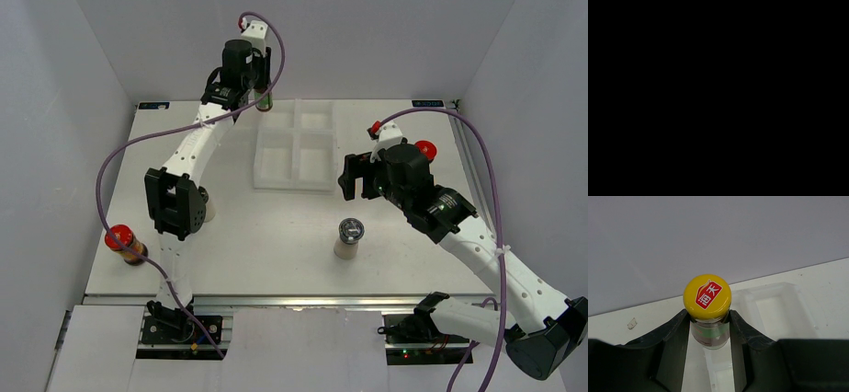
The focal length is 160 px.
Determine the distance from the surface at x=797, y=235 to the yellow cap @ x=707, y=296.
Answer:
about 33.3 cm
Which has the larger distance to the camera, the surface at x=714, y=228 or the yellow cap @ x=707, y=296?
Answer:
the surface at x=714, y=228
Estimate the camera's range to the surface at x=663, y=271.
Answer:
about 35.4 cm
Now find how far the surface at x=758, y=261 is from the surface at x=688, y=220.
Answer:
about 21.8 cm
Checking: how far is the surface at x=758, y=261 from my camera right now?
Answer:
about 40.5 cm
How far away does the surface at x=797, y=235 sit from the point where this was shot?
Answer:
about 35.3 cm
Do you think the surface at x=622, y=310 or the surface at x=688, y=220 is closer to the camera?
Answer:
the surface at x=688, y=220
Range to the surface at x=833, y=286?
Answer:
about 45.9 cm
